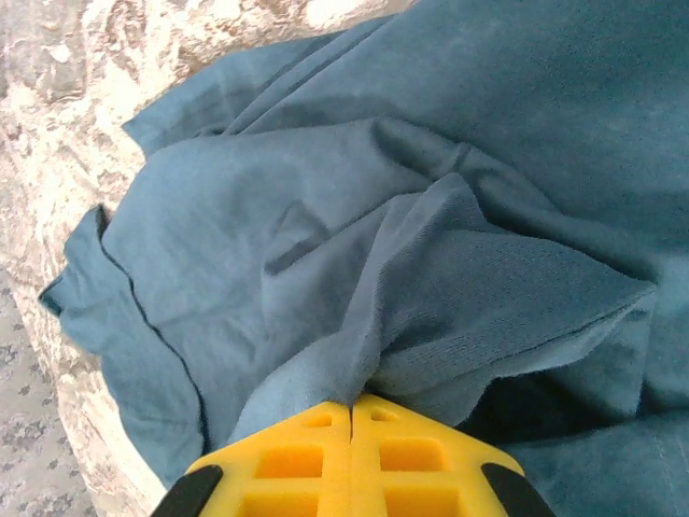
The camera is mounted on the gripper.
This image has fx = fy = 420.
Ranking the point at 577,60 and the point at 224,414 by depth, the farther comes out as the point at 224,414.
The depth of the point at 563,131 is 14.2 centimetres.
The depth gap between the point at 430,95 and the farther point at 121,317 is 19.2 centimetres.
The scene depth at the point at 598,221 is 14.1 centimetres.
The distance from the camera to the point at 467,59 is 14.8 centimetres.
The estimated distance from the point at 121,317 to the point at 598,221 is 35.2 centimetres.
